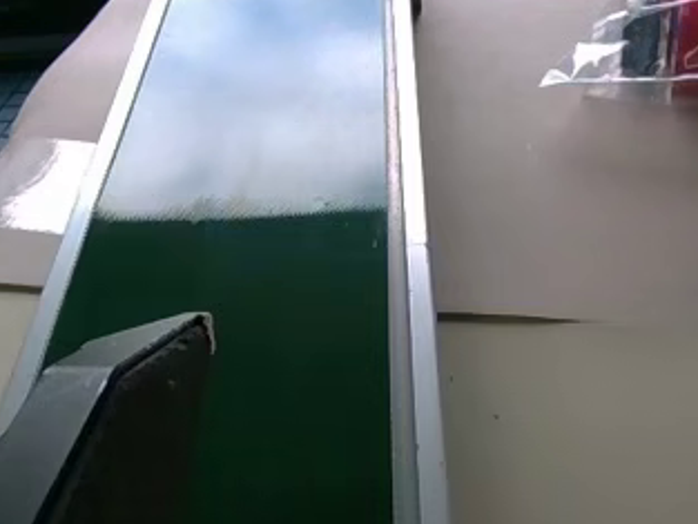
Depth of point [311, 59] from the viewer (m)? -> roughly 0.281 meters
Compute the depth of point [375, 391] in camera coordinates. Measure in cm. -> roughly 18.0 centimeters
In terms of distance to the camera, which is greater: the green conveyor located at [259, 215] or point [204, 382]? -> the green conveyor located at [259, 215]
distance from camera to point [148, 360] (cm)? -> roughly 8.5 centimeters
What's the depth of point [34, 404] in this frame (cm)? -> roughly 7.5 centimeters
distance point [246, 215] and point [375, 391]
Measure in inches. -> roughly 2.7 inches
